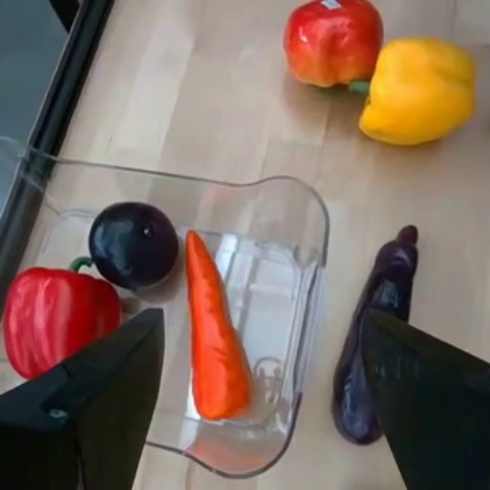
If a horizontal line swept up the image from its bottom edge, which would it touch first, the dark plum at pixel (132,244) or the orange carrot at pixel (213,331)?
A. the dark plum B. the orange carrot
B.
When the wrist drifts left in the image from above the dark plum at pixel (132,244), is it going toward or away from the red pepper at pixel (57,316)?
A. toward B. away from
A.
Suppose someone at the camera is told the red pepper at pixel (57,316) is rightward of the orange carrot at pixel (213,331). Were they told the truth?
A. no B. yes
A.
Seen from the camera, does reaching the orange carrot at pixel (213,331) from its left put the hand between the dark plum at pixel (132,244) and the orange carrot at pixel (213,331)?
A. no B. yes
B.
